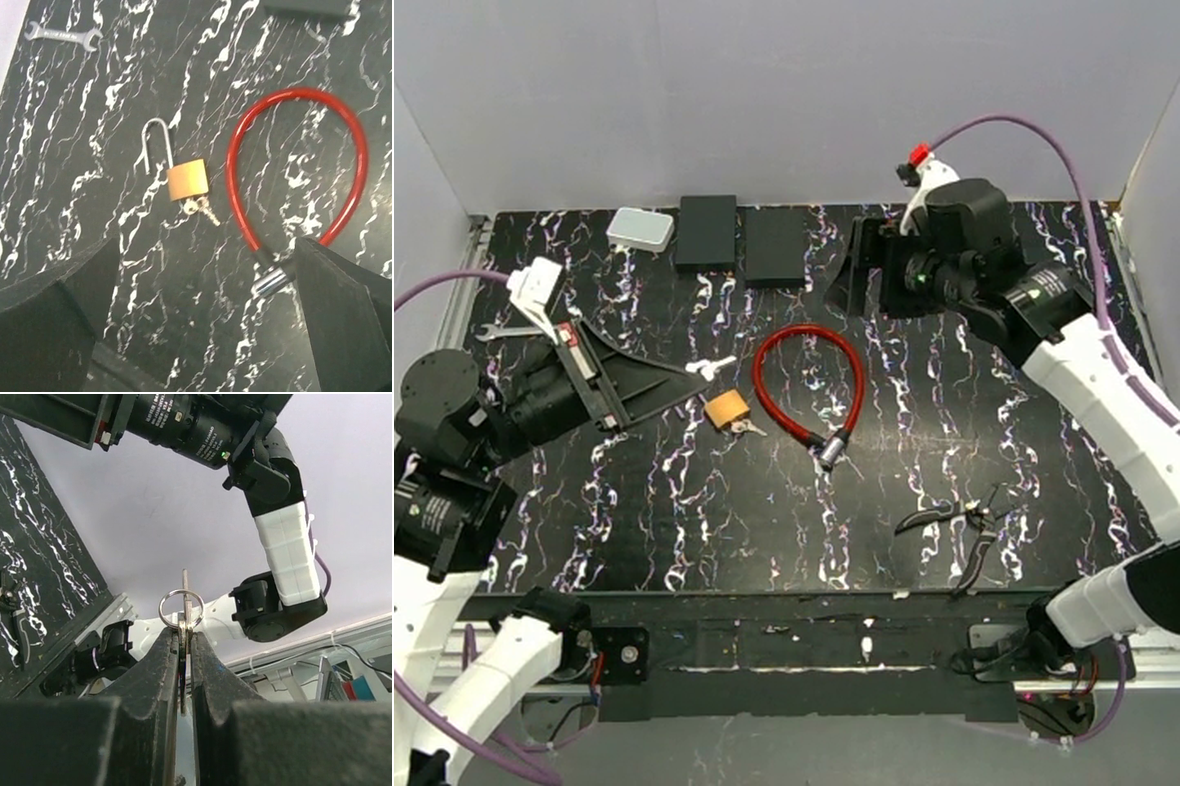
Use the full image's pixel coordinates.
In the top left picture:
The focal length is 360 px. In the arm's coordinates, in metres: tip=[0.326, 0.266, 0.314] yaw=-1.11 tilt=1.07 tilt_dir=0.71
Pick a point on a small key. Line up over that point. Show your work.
Small key: at (191, 207)
Where the gripper would land: (305, 248)
Error right in the image ≈ -0.143 m
Error up in the image ≈ 0.054 m
Image right, in the arm's axes = (cos(yaw), sin(yaw)) = (cos(-1.11), sin(-1.11)) = (0.445, -0.896)
Image up, in the arm's axes = (-sin(yaw), cos(yaw)) = (0.896, 0.445)
Move = error right · image right + error up · image up = -0.143 · (0.445, -0.896) + 0.054 · (0.896, 0.445) = (-0.015, 0.152) m
Target = tip + move = (0.326, 0.266) + (-0.015, 0.152) = (0.311, 0.418) m
Distance to move = √((-0.015)² + 0.152²) = 0.153 m
Lined up to begin with (within 0.02 m)? 0.153 ≥ 0.02, so no
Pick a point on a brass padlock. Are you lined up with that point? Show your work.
Brass padlock: at (187, 178)
Where the gripper would land: (305, 248)
Error right in the image ≈ -0.146 m
Error up in the image ≈ 0.091 m
Image right, in the arm's axes = (cos(yaw), sin(yaw)) = (cos(-1.11), sin(-1.11)) = (0.445, -0.896)
Image up, in the arm's axes = (-sin(yaw), cos(yaw)) = (0.896, 0.445)
Move = error right · image right + error up · image up = -0.146 · (0.445, -0.896) + 0.091 · (0.896, 0.445) = (0.017, 0.171) m
Target = tip + move = (0.326, 0.266) + (0.017, 0.171) = (0.343, 0.437) m
Distance to move = √(0.017² + 0.171²) = 0.172 m
Lined up (within 0.02 m)? 0.172 ≥ 0.02, so no
